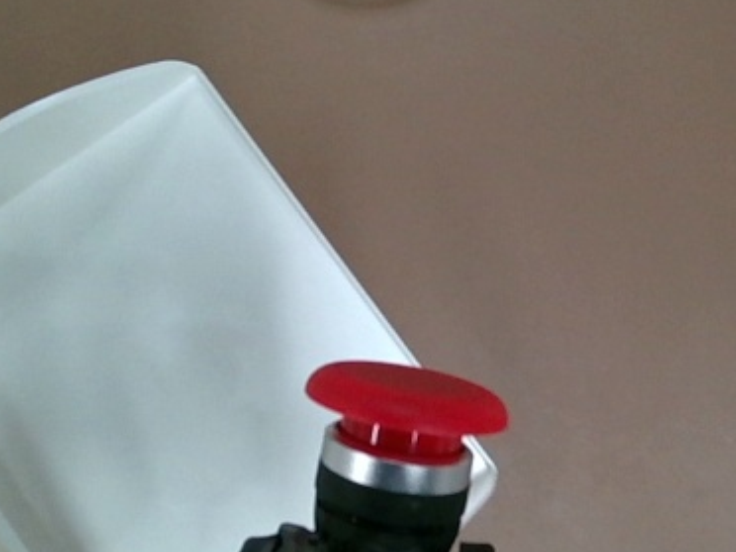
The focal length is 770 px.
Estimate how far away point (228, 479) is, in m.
0.365
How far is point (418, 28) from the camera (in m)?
0.544
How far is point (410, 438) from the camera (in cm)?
14.0
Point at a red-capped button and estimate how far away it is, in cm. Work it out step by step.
Location: (412, 414)
Opposite edges: (311, 396), (504, 429)
Size in pixels = √((504 - 311)² + (429 - 396)²) = 196 px
True size ≈ 3.8 cm
Distance = focal length · true size / size in pixels = 770 · 3.8 / 196 = 14.9 cm
